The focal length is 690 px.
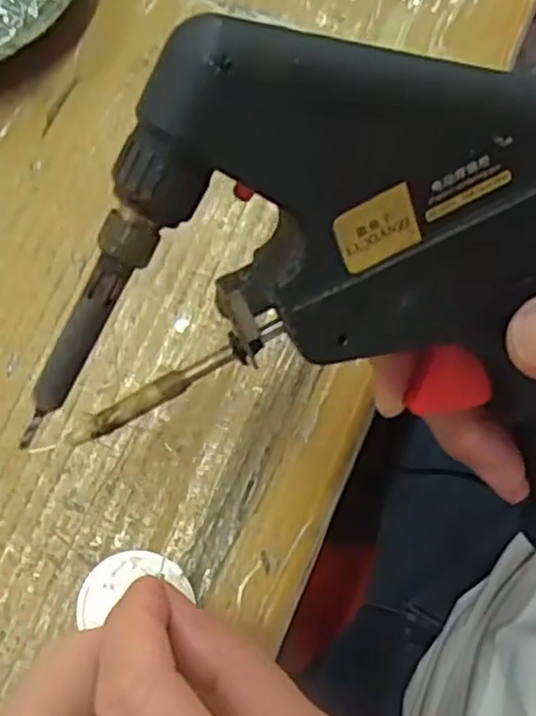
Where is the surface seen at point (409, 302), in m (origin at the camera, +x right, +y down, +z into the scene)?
(0.032, -0.011, 0.169)

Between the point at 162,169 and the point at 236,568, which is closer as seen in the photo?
the point at 162,169

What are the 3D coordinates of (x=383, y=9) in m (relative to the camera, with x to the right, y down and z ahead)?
(0.043, -0.133, 0.304)

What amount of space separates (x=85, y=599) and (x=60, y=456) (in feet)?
0.17

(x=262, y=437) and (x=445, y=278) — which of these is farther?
(x=262, y=437)

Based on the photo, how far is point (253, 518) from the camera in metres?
0.23

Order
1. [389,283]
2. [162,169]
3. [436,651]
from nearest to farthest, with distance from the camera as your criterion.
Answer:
[162,169] → [389,283] → [436,651]

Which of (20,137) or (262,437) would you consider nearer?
(262,437)

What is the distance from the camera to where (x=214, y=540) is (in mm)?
230

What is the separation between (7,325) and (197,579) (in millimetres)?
114

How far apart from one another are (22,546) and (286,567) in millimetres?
90

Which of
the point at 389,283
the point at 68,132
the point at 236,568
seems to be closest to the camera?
the point at 389,283

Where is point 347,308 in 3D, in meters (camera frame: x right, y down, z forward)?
(0.017, -0.010, 0.165)

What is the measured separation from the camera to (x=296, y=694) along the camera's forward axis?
18.4 centimetres

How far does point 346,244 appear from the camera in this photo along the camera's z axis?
0.520 ft

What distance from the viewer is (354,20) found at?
11.94 inches

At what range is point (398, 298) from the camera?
0.552 feet

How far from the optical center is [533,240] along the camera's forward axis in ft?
0.56

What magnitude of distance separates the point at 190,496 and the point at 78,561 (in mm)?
44

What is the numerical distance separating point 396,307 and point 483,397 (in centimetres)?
4.5

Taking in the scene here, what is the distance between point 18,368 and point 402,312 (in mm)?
142

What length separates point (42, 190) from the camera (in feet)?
0.88

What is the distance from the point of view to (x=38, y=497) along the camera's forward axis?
22.9 cm
